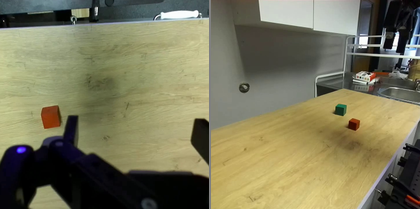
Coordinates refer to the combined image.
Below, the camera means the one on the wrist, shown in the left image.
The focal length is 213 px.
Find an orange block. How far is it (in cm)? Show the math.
Location: (51, 117)
Opposite edges: (49, 106), (53, 127)
Apparent span = √((53 - 49)² + (127 - 106)²) = 21 px
Physical span ≈ 5.3 cm
Distance = focal length · physical span / apparent span = 213 · 5.3 / 21 = 53.8 cm
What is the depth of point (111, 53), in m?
0.485
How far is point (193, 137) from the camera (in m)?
0.161
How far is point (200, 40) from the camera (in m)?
0.498
